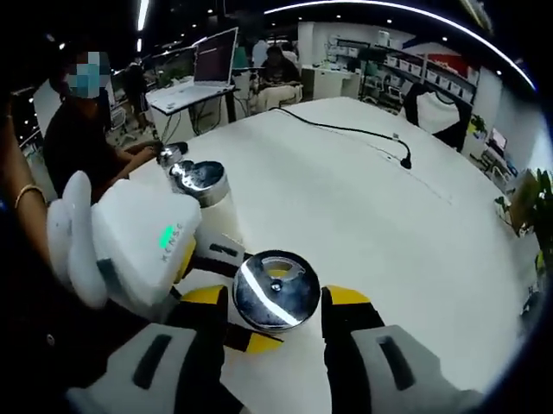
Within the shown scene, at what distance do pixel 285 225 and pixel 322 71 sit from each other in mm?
3478

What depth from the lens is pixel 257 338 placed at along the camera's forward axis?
12.5 cm

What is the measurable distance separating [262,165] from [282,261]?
1.005 feet

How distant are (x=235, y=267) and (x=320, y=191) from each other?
235mm

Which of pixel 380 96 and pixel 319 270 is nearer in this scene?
pixel 319 270

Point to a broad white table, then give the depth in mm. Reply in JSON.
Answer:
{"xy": [363, 198], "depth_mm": 320}

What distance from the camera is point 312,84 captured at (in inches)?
117.02

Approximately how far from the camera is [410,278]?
203mm

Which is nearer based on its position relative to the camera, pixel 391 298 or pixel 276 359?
pixel 276 359

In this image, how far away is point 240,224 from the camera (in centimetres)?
28.5

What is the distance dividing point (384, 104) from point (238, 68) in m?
3.72

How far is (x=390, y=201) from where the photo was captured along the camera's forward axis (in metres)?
0.31

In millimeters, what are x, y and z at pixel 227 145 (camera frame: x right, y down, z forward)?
(-128, -167, 467)

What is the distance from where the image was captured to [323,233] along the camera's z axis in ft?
0.89

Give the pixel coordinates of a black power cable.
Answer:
[406,162]

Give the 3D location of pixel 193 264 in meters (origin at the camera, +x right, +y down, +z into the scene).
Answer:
(-0.066, 0.048, 0.132)

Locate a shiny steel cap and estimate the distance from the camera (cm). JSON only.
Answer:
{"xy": [275, 291], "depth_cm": 10.4}

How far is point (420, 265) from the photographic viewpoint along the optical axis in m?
0.21

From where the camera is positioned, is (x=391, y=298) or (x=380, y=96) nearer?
(x=391, y=298)

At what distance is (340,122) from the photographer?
59.4 centimetres
